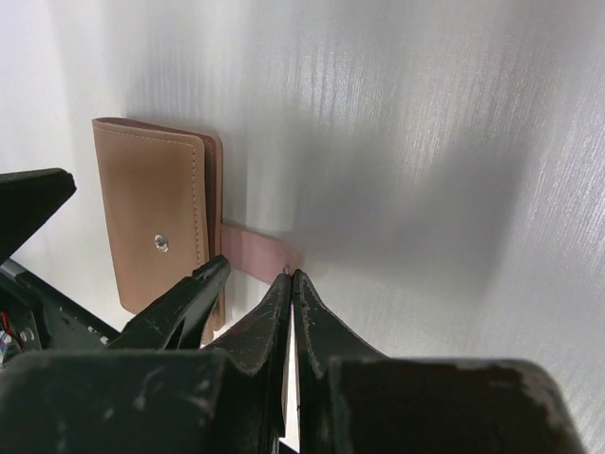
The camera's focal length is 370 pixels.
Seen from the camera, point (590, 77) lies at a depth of 91 mm.
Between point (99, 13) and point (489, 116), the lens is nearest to point (489, 116).
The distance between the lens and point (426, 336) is 137 mm.
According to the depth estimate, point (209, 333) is 189 mm from the camera.
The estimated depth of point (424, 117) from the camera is 115 mm.
